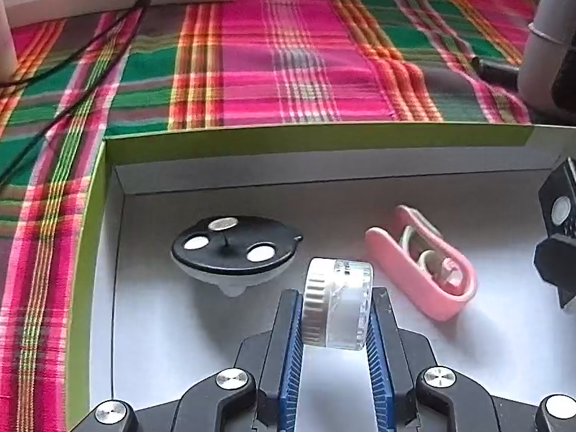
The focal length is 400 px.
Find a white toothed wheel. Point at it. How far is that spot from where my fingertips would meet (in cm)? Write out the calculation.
Where the fingertips would meet: at (331, 302), depth ≈ 13.1 cm
White toothed wheel: at (338, 286), depth ≈ 10.8 cm
Ahead = object depth − fingertip depth = 10.8 − 13.1 = -2.3 cm
Right of the fingertips ≈ 0.2 cm
Down from the fingertips ≈ -1.1 cm
Total distance = √(ahead² + right² + down²) = √((-2.3)² + 0.2² + (-1.1)²) = 2.6 cm
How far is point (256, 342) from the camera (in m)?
0.095
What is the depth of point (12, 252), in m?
0.135
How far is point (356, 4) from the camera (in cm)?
33.0
